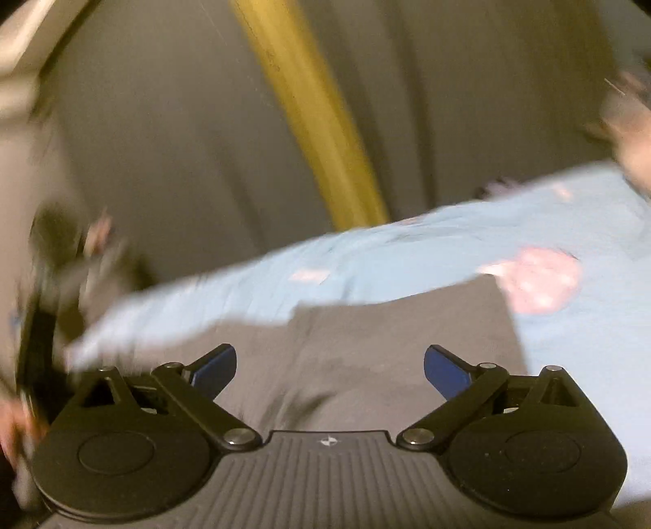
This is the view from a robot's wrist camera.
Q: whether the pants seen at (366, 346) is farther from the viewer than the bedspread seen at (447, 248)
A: No.
